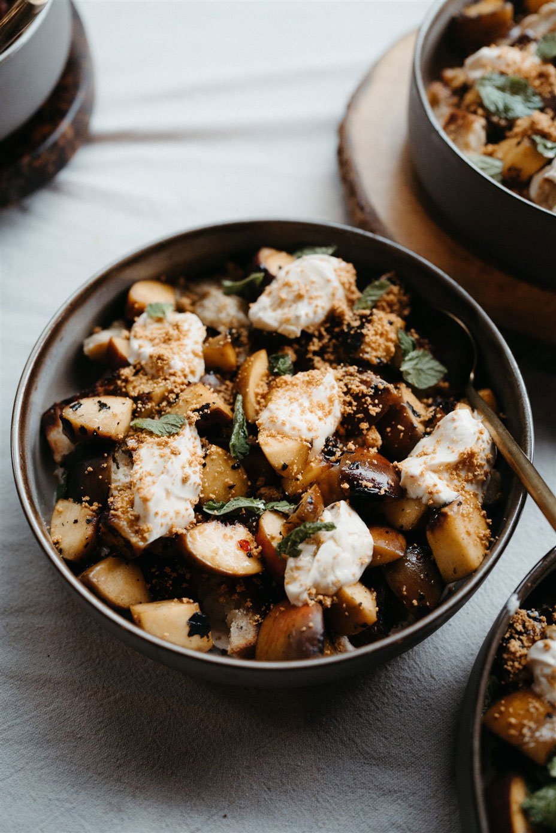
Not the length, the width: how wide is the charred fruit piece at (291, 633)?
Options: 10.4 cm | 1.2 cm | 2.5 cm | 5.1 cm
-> 2.5 cm
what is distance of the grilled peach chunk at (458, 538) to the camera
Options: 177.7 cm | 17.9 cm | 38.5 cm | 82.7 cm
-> 38.5 cm
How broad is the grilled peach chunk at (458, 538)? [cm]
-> 2.2 cm
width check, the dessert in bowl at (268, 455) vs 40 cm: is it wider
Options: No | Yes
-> No
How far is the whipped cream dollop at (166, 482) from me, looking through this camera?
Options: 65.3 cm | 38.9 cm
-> 38.9 cm
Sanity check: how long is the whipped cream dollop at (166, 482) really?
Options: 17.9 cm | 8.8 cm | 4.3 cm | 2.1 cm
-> 4.3 cm
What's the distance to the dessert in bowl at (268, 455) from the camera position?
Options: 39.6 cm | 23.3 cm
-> 39.6 cm
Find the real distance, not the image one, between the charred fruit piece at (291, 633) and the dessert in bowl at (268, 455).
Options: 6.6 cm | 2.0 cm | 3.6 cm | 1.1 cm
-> 6.6 cm
